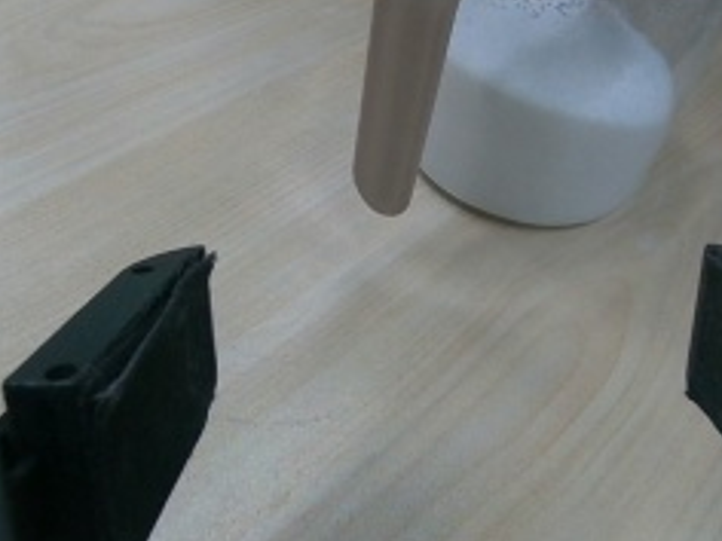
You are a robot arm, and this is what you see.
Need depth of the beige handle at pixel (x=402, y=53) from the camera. 127 mm
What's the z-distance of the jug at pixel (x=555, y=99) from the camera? 158 mm
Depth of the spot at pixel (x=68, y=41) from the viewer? 230 mm
